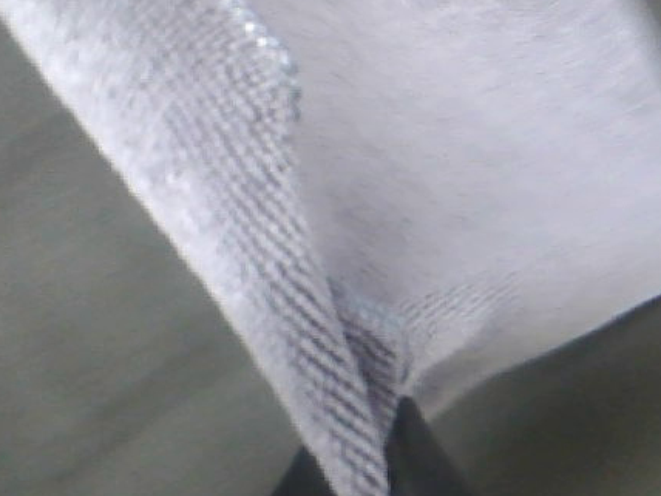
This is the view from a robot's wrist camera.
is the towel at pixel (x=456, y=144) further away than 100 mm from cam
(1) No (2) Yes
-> (2)
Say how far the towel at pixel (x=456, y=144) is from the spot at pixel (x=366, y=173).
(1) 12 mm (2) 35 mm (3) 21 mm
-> (2)
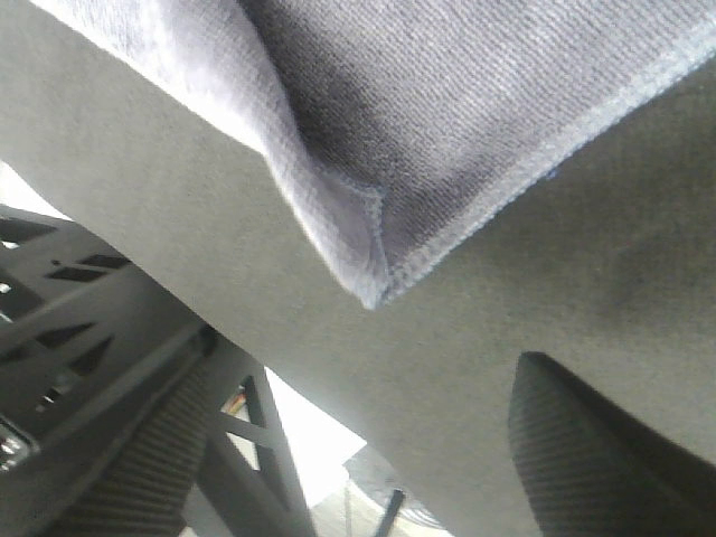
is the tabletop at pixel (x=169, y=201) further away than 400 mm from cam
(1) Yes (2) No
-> (2)
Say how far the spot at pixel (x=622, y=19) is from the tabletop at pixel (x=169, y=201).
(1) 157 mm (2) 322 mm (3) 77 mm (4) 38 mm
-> (1)
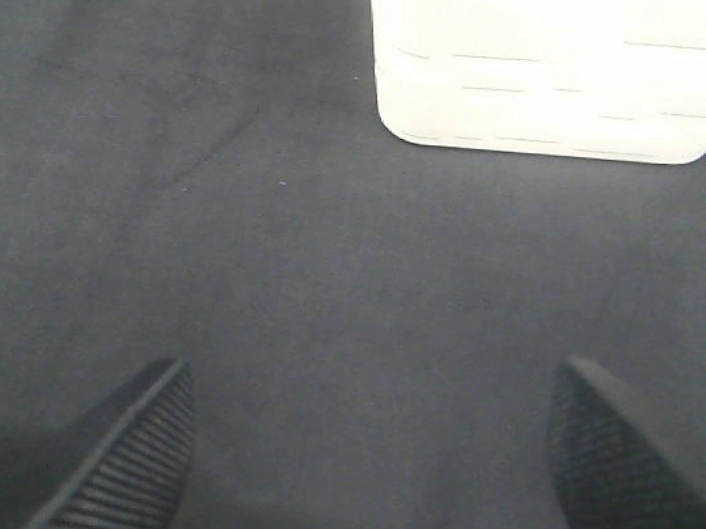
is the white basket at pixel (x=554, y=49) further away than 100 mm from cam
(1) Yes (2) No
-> (1)
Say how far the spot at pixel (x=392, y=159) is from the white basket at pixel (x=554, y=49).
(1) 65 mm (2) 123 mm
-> (2)
